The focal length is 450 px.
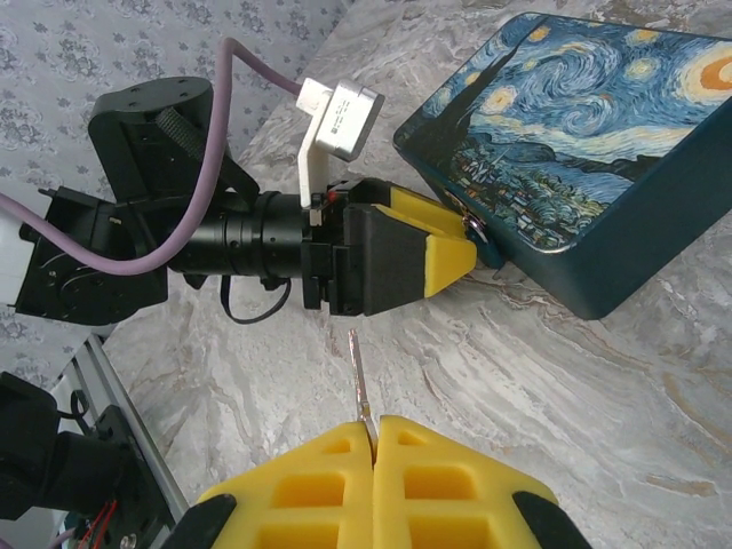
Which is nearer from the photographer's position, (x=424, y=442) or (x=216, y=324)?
(x=424, y=442)

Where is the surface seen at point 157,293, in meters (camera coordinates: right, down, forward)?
(-0.131, 0.011, 0.277)

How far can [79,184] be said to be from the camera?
2.022 ft

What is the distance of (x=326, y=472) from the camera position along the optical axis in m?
0.071

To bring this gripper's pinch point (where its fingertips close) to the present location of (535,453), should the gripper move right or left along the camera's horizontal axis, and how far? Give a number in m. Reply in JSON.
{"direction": "right", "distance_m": 0.086}

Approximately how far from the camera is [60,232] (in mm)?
238

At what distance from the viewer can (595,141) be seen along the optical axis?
214 millimetres

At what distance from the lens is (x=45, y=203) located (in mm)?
261

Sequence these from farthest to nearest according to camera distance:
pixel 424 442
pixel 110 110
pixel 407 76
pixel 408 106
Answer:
1. pixel 407 76
2. pixel 408 106
3. pixel 110 110
4. pixel 424 442

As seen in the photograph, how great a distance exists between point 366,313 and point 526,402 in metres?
0.101

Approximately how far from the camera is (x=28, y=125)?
0.566 metres

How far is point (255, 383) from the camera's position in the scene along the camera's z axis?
0.387 metres

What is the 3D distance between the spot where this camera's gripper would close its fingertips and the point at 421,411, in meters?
0.197

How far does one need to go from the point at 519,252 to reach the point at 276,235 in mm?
134

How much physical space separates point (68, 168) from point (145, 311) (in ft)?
0.734

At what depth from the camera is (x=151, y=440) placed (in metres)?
0.439

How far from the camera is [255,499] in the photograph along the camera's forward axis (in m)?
0.063

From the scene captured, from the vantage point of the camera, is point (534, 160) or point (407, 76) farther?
point (407, 76)

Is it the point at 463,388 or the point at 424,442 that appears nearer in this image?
the point at 424,442

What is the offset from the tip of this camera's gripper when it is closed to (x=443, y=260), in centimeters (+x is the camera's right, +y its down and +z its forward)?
(3.9, -4.3, 14.5)

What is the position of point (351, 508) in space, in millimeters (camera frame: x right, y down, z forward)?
(-2, 32, 60)

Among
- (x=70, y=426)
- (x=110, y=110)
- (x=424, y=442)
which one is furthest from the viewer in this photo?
(x=70, y=426)

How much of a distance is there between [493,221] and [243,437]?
26.7 centimetres

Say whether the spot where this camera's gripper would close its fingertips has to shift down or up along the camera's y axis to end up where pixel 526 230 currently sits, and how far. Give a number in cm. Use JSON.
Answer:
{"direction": "up", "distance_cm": 5.7}

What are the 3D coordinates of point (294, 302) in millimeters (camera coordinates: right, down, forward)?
(-68, 25, 415)

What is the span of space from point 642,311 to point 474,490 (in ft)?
0.696

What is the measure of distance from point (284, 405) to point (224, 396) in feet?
0.269
